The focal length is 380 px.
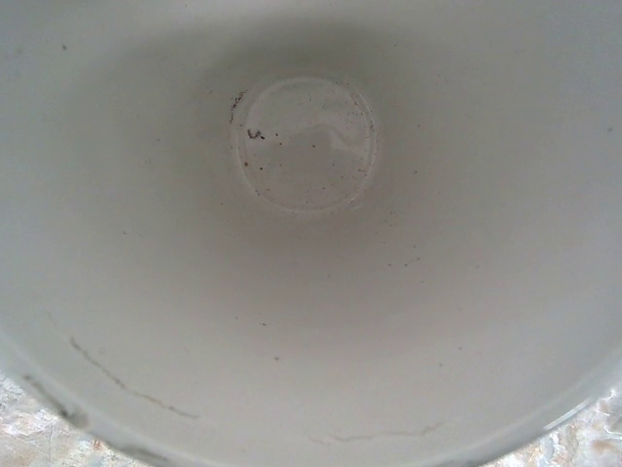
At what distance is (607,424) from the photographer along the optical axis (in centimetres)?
16.3

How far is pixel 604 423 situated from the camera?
0.162m

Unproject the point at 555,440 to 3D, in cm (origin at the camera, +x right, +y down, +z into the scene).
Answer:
(10.3, 8.7, 16.0)

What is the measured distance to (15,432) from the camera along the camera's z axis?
0.439 feet

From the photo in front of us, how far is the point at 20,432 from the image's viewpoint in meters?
0.134

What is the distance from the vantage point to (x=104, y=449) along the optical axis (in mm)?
138

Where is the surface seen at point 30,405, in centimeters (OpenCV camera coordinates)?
(-9.9, 6.1, 13.4)

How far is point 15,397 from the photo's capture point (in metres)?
0.133

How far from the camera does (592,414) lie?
6.34 inches

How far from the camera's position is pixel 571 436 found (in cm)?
16.1

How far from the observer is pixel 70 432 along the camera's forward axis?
0.136m
